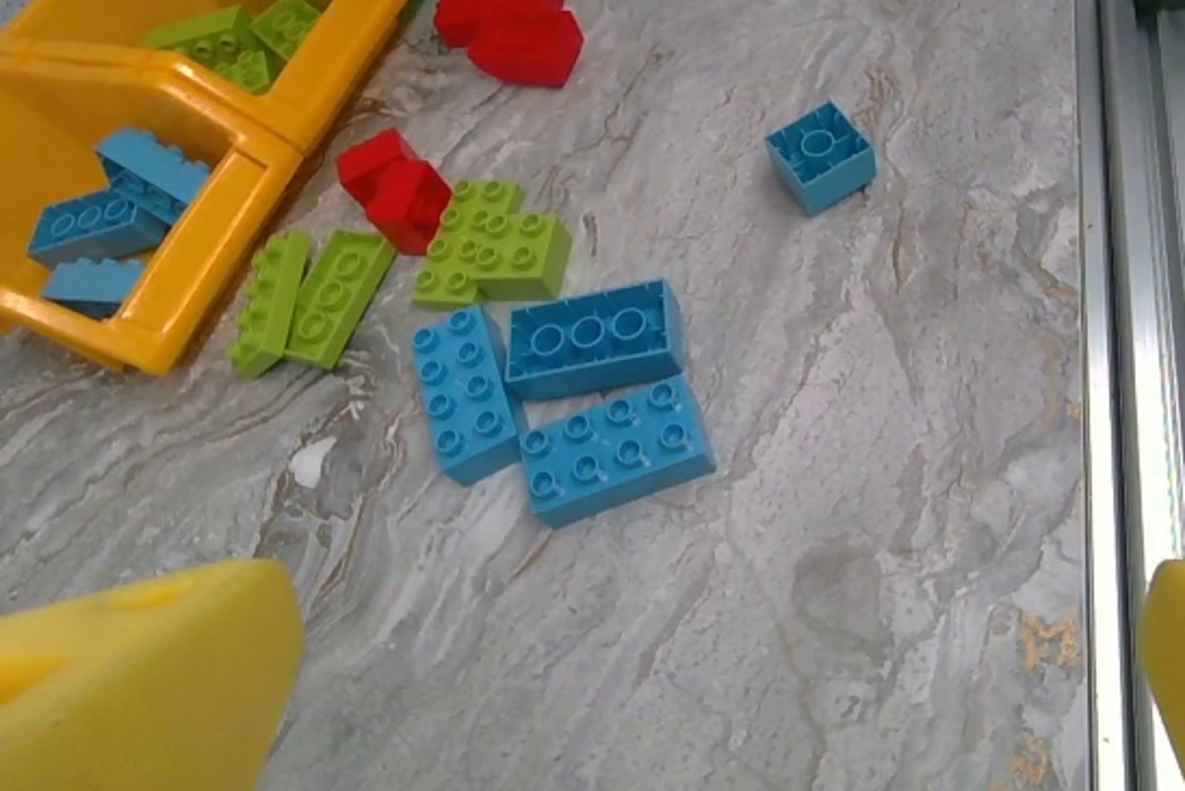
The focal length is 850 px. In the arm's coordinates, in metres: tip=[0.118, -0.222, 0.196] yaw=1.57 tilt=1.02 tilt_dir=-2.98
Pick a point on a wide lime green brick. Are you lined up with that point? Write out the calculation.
Wide lime green brick: at (343, 278)
Going straight down, the gripper lands at: (885, 737)
Gap right in the picture ≈ -0.218 m
Gap up in the picture ≈ 0.185 m
Picture right, in the arm's axes = (cos(yaw), sin(yaw)) = (cos(1.57), sin(1.57)) = (0.001, 1.000)
Picture up, in the arm's axes = (-sin(yaw), cos(yaw)) = (-1.000, 0.001)
Move = gap right × picture right + gap up × picture up = -0.218 × (0.001, 1.000) + 0.185 × (-1.000, 0.001) = (-0.185, -0.218) m
Goal = tip + move = (0.118, -0.222) + (-0.185, -0.218) = (-0.067, -0.440) m
Distance to move = √((-0.185)² + (-0.218)²) = 0.286 m
Lined up (within 0.02 m)? 0.286 ≥ 0.02, so no
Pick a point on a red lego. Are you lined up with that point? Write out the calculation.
Red lego: at (412, 200)
Going straight down, the gripper lands at: (885, 737)
Gap right in the picture ≈ -0.176 m
Gap up in the picture ≈ 0.207 m
Picture right, in the arm's axes = (cos(yaw), sin(yaw)) = (cos(1.57), sin(1.57)) = (0.001, 1.000)
Picture up, in the arm's axes = (-sin(yaw), cos(yaw)) = (-1.000, 0.001)
Move = gap right × picture right + gap up × picture up = -0.176 × (0.001, 1.000) + 0.207 × (-1.000, 0.001) = (-0.207, -0.176) m
Goal = tip + move = (0.118, -0.222) + (-0.207, -0.176) = (-0.089, -0.398) m
Distance to move = √((-0.207)² + (-0.176)²) = 0.272 m
Lined up (within 0.02 m)? 0.272 ≥ 0.02, so no
